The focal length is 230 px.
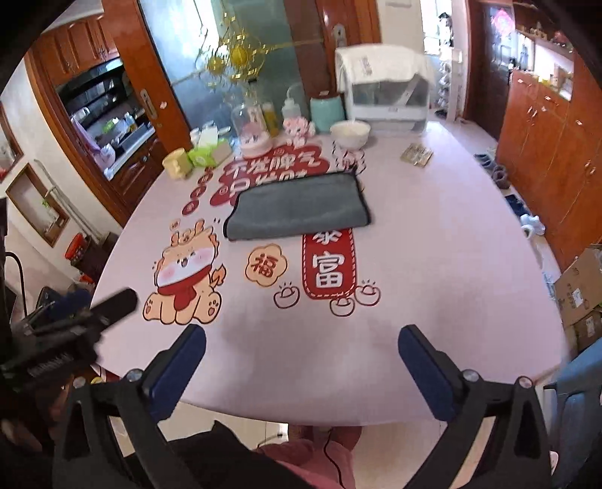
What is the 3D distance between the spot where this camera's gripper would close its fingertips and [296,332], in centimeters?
22.8

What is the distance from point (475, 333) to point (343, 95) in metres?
0.769

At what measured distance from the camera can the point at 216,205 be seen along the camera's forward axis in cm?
56.6

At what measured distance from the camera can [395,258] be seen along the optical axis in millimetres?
385

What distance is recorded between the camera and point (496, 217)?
38.6 centimetres

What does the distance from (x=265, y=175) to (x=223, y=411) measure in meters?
0.564

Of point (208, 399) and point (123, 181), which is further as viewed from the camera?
point (123, 181)

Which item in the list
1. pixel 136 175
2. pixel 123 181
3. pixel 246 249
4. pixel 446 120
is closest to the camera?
pixel 246 249

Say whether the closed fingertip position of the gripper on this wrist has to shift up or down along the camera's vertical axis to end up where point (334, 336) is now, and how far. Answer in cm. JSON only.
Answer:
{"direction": "down", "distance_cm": 8.0}

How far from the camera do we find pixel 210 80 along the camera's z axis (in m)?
0.637

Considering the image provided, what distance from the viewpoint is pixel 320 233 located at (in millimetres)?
446

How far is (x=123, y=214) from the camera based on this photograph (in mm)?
1207

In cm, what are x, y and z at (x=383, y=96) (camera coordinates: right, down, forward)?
(23.8, -47.1, 51.3)

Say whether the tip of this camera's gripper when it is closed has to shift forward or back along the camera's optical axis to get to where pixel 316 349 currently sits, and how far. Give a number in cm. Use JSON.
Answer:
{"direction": "forward", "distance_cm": 19.4}

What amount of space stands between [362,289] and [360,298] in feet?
0.054

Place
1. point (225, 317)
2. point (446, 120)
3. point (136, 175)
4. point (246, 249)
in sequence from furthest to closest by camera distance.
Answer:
point (446, 120) > point (136, 175) > point (246, 249) > point (225, 317)

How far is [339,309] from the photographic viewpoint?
1.156 feet

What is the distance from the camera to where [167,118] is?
73.2 cm

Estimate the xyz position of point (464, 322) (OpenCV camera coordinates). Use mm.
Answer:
(263, 103, 293)

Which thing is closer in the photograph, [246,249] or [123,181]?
[246,249]

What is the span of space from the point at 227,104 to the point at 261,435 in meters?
1.442

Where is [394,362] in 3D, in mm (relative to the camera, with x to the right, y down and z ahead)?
(134, 150, 288)

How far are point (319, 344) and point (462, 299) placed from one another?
252 millimetres

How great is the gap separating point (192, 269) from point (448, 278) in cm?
50.5

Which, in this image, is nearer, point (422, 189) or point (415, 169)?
point (422, 189)

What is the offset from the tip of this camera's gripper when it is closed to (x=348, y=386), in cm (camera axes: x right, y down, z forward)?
(6.4, 14.3, 15.4)

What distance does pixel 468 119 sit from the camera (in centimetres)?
212.2
